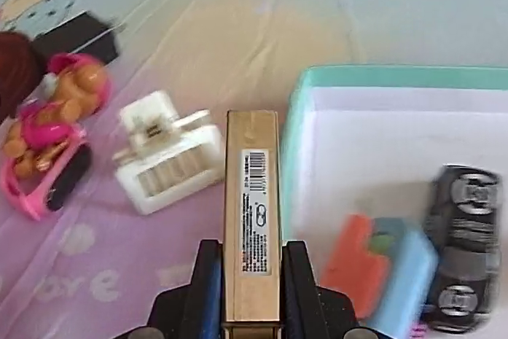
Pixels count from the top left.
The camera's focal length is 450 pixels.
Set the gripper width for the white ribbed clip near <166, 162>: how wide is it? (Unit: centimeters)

~5.1 centimeters

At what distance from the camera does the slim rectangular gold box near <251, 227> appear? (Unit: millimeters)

~113 millimeters

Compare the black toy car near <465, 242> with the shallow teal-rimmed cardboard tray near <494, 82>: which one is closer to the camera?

the black toy car

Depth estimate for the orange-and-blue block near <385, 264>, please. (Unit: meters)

~0.153 meters

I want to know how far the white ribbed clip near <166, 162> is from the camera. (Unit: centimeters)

~20.7 centimeters

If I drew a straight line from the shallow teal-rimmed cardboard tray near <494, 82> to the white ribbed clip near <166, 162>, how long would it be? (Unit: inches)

~6.7 inches

